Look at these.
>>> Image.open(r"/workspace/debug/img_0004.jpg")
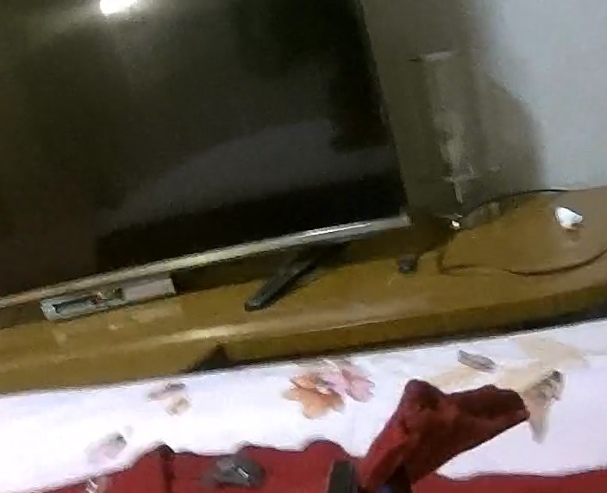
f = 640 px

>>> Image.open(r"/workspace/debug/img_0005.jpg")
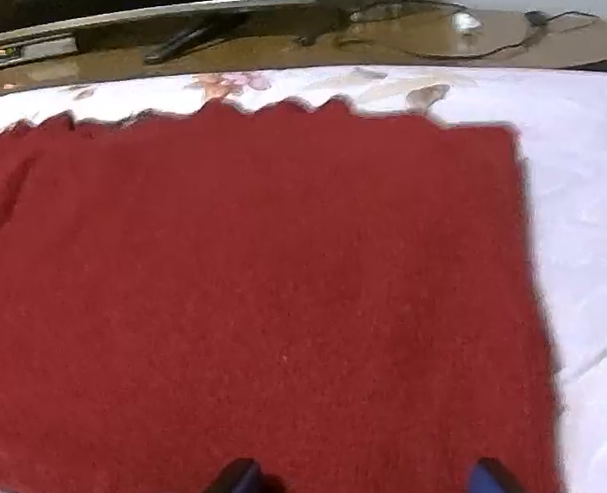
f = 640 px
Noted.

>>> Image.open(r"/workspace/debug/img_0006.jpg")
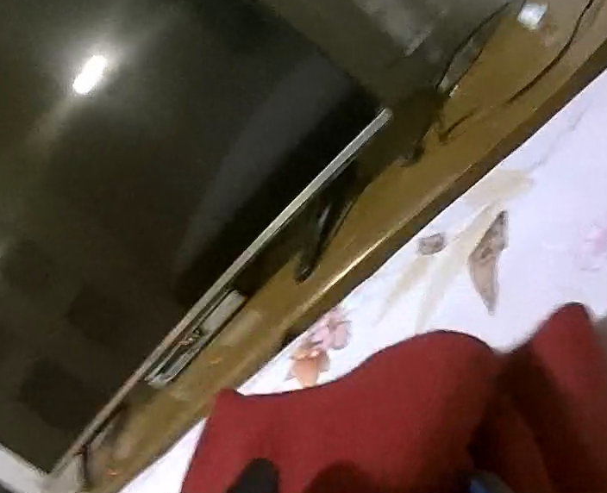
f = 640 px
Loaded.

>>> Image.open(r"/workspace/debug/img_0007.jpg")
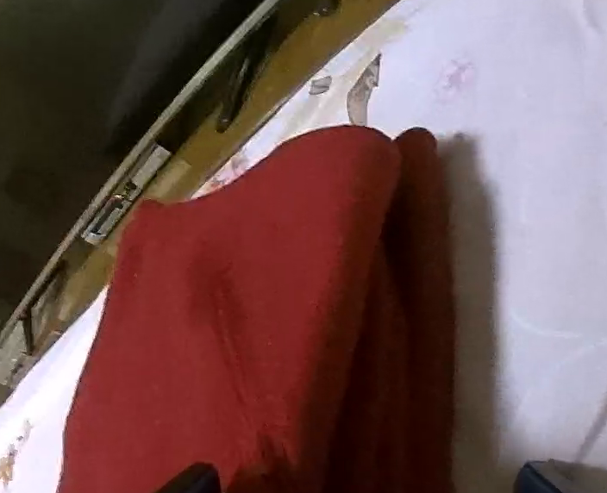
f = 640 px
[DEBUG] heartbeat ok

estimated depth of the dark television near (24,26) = 0.872 meters.
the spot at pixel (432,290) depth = 0.192 meters.
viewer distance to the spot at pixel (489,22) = 0.272 meters.
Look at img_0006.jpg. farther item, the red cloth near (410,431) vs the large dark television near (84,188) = The large dark television.
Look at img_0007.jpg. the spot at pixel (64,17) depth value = 0.866 meters.
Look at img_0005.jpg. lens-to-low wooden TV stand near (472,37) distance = 0.880 meters.
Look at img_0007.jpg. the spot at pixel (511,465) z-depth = 0.145 meters.
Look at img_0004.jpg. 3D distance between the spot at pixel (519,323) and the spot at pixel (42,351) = 0.748 meters.
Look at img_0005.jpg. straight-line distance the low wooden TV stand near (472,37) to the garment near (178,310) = 0.792 meters.
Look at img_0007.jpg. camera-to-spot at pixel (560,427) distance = 0.140 meters.
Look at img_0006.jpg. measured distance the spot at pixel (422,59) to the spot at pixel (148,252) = 0.519 meters.
